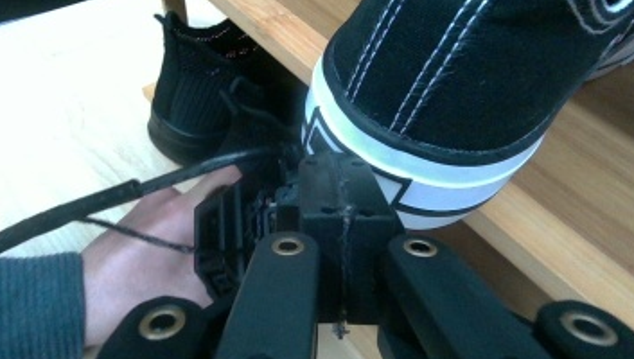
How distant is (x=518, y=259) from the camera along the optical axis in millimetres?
129

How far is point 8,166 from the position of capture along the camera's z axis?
31.9 centimetres

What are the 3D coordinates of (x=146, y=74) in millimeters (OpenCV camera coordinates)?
(-183, -113, 404)

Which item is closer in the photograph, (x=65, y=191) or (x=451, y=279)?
(x=451, y=279)

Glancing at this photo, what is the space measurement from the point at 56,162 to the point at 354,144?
1.026 feet

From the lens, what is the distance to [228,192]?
20.1 cm

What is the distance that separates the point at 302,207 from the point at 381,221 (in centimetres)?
1.6

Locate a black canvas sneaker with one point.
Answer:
[487, 61]

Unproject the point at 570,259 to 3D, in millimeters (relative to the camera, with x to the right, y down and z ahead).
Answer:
(78, 25, 126)

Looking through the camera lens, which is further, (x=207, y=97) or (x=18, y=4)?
(x=18, y=4)

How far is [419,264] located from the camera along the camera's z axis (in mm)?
70

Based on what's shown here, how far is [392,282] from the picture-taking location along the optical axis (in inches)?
2.84

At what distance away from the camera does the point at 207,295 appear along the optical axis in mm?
218

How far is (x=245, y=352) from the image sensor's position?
5.0cm

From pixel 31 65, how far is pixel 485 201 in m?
0.46

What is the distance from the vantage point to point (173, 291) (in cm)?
21.2

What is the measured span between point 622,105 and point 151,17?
471 millimetres

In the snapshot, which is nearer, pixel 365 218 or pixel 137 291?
pixel 365 218
